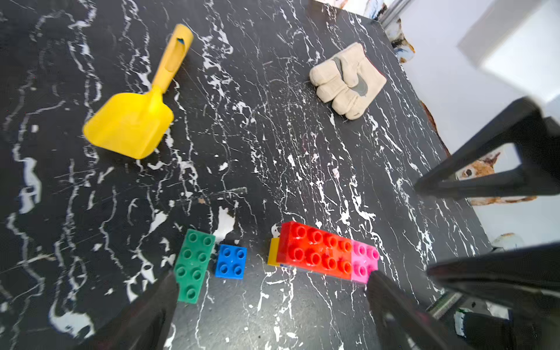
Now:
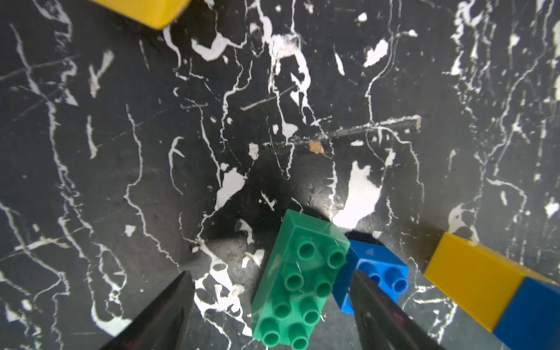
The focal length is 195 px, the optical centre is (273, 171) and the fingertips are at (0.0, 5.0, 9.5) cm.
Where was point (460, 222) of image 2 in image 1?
[278, 232]
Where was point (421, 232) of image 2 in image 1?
[259, 239]
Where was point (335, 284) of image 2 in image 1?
[210, 260]
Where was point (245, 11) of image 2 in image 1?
[170, 154]
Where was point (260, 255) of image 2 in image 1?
[172, 257]
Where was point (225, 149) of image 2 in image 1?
[157, 203]
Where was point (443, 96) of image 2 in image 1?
[253, 180]
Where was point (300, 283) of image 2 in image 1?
[190, 254]
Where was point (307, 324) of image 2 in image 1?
[195, 280]
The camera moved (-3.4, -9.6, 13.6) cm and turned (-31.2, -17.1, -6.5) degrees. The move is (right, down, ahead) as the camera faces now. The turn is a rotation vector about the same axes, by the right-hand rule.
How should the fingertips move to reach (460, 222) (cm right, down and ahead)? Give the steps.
Same point in image 1: (278, 232)
Lens distortion: small
Without the rotation = (278, 232) rotated by (31.2, 17.1, 6.5) degrees = (338, 126)
Parallax in x = 338 - 460 = -122 px
Pixels from centre = 338 - 273 = 65 px
Depth = (focal length * move right - pixels from centre * move ahead) / parallax = (195 * (-3.4) - 65 * 13.6) / (-122) = (-663 - 884) / (-122) = -1547 / (-122) = 12.7 cm
Right of the camera ~ 12.2 cm
Down from the camera ~ 3.1 cm
From the fingertips = (right, down, depth) - fingertips = (12.2, 3.1, 12.7) - (0.0, 5.0, 9.5) = (12.2, -1.9, 3.2) cm
If I closed now, would that point be between the fingertips? no
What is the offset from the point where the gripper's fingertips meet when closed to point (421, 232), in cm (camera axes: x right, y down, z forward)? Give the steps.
Same point in image 1: (259, 239)
Lens distortion: small
Without the rotation = (259, 239) rotated by (31.2, 17.1, 6.5) degrees = (317, 131)
Parallax in x = 317 - 421 = -104 px
Pixels from centre = 317 - 273 = 44 px
Depth = (focal length * move right - pixels from centre * move ahead) / parallax = (195 * (-3.4) - 44 * 13.6) / (-104) = (-663 - 598.4) / (-104) = -1261.4 / (-104) = 12.1 cm
Right of the camera ~ 9.2 cm
Down from the camera ~ 3.6 cm
From the fingertips = (right, down, depth) - fingertips = (9.2, 3.6, 12.1) - (0.0, 5.0, 9.5) = (9.2, -1.4, 2.6) cm
If I closed now, would that point be between the fingertips? no
